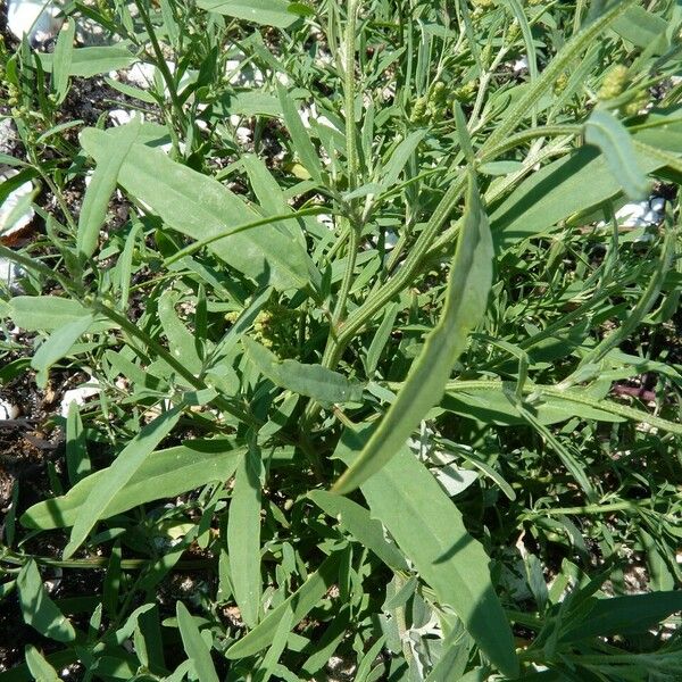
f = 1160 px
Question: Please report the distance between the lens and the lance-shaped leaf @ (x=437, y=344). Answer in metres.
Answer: 0.306 m

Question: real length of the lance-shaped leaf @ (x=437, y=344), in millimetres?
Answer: 90 mm

